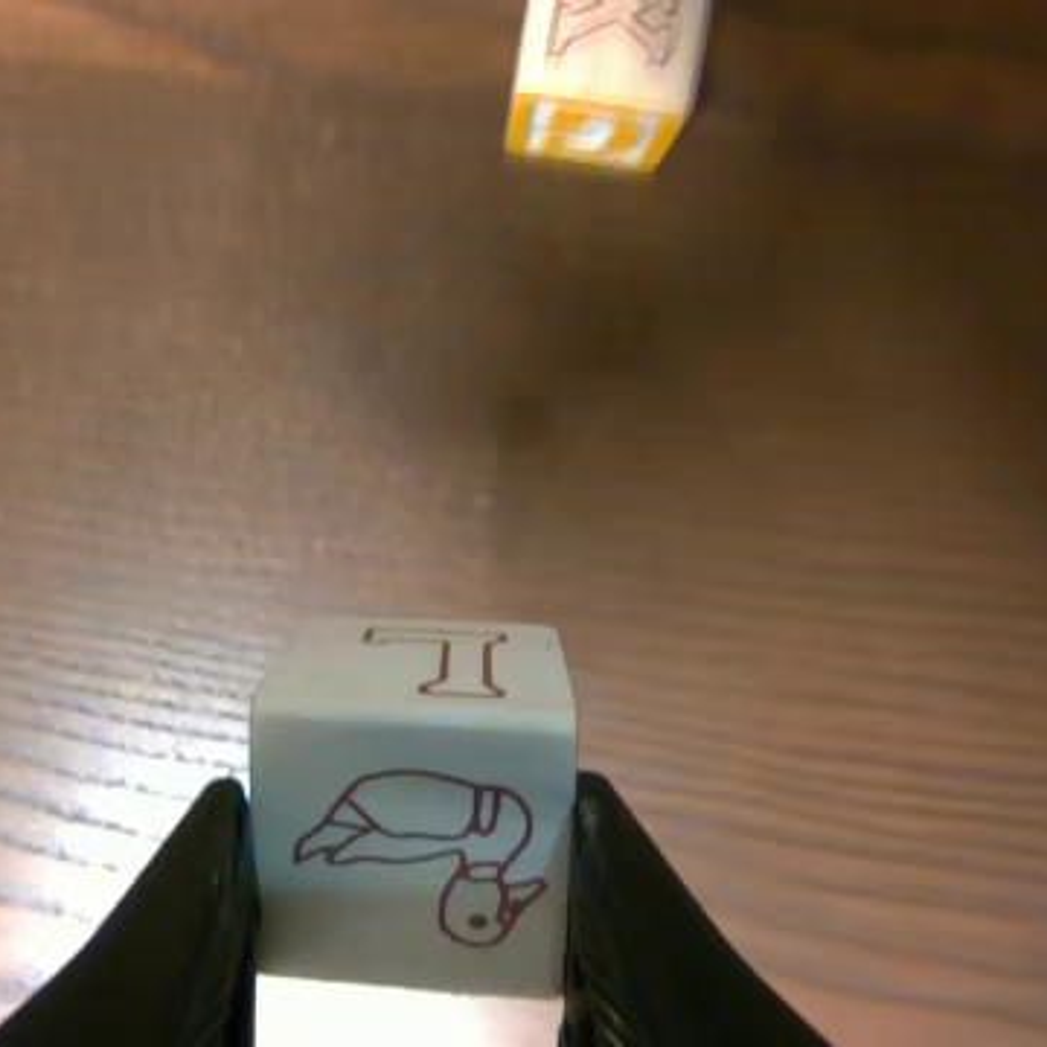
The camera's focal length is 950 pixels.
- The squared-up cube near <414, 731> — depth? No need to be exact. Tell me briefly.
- The camera sees the squared-up cube near <414, 731> at a depth of 0.09 m.
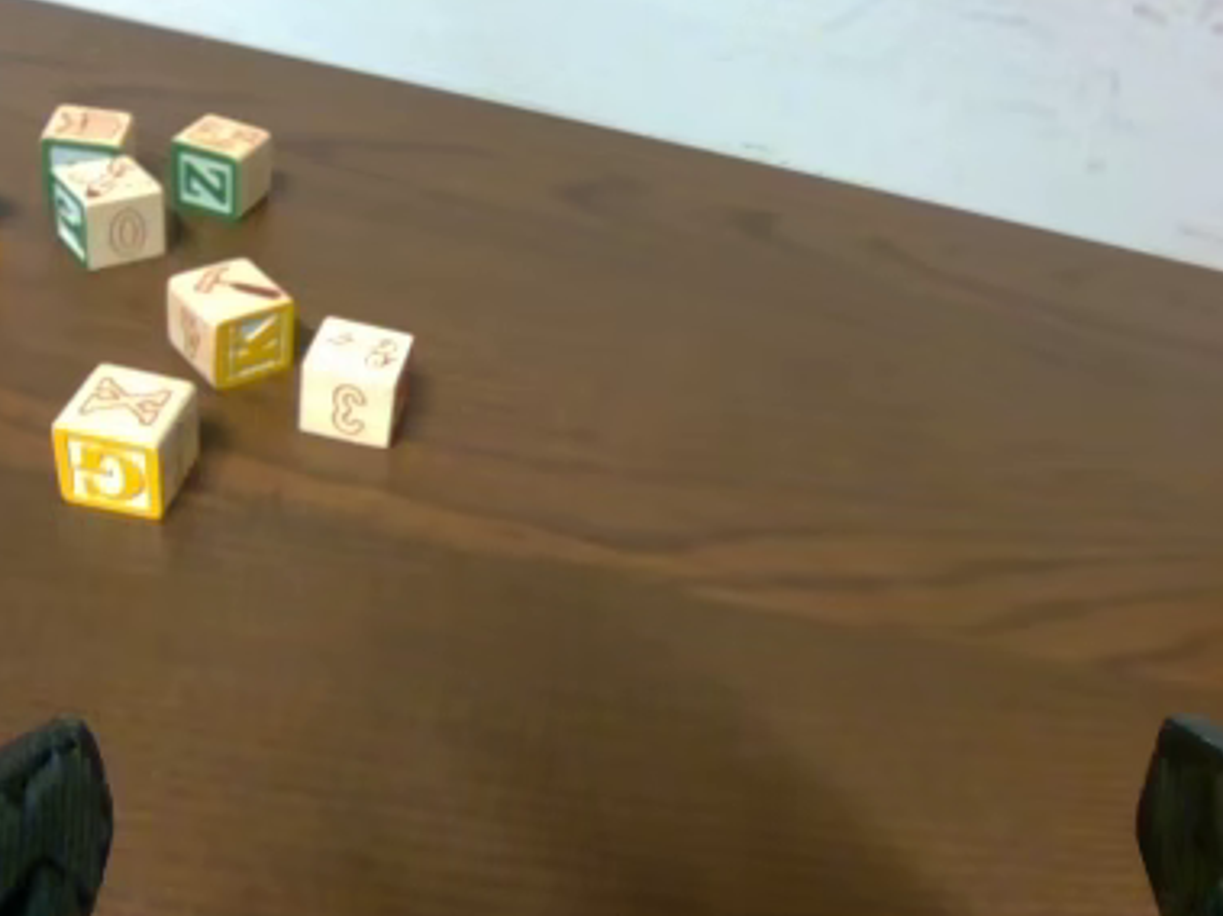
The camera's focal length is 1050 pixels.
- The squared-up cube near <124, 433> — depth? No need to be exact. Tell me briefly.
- The camera sees the squared-up cube near <124, 433> at a depth of 0.29 m.
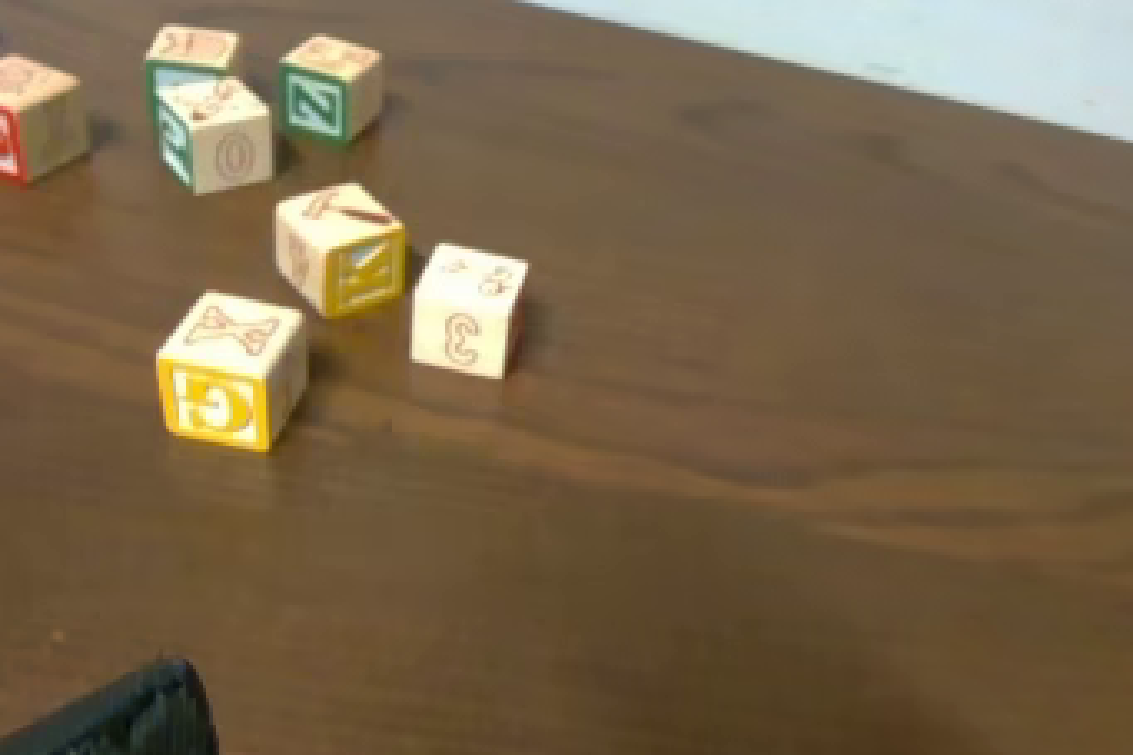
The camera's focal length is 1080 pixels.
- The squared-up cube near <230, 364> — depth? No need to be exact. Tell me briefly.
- The camera sees the squared-up cube near <230, 364> at a depth of 0.29 m.
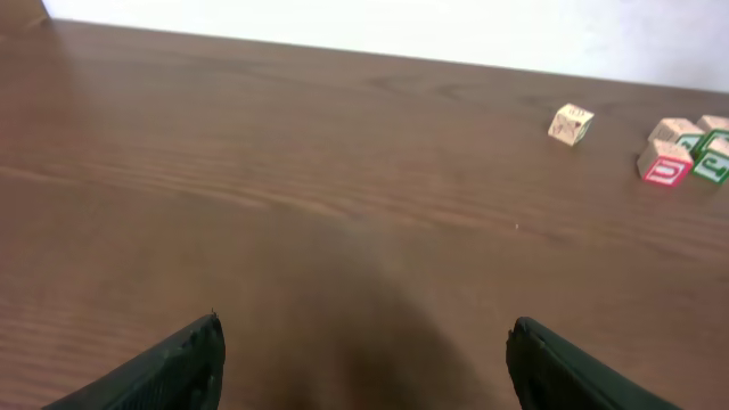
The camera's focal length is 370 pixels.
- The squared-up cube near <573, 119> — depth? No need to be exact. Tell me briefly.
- The camera sees the squared-up cube near <573, 119> at a depth of 0.38 m.
